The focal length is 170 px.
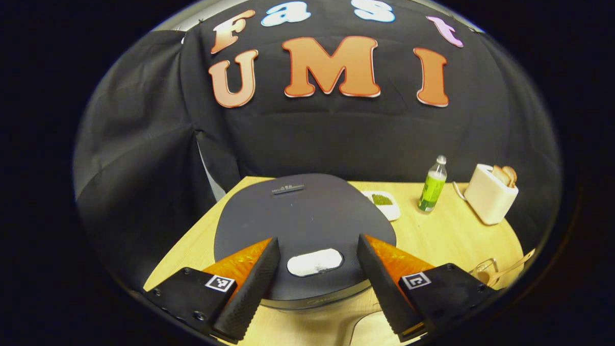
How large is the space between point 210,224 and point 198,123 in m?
0.688

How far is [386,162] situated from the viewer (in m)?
0.623

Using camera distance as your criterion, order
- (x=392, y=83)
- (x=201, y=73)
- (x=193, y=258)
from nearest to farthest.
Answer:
(x=193, y=258), (x=392, y=83), (x=201, y=73)

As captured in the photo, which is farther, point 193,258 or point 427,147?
point 427,147

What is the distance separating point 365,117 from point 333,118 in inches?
4.90

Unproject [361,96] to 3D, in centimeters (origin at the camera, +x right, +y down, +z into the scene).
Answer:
(19.7, -32.0, 51.8)

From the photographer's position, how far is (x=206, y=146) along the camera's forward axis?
0.861 metres

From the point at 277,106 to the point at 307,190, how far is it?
0.517m

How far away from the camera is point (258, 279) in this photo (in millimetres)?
86

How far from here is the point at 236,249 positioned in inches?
6.07

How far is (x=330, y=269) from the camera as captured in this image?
12.6cm

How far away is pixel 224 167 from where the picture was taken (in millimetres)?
954

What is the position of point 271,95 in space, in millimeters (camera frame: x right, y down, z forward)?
(-154, -366, 602)

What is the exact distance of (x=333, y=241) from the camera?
0.162 meters

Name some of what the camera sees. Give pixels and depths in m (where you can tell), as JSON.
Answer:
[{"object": "cream toaster", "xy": [489, 193]}, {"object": "pale oval button", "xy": [314, 263], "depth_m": 0.135}, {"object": "rice cooker", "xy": [303, 226], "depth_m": 0.187}, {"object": "green bottle", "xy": [432, 186], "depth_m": 0.392}]

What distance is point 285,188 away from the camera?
0.898 ft

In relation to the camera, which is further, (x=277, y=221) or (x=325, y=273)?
(x=277, y=221)

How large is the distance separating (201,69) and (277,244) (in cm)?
105.2
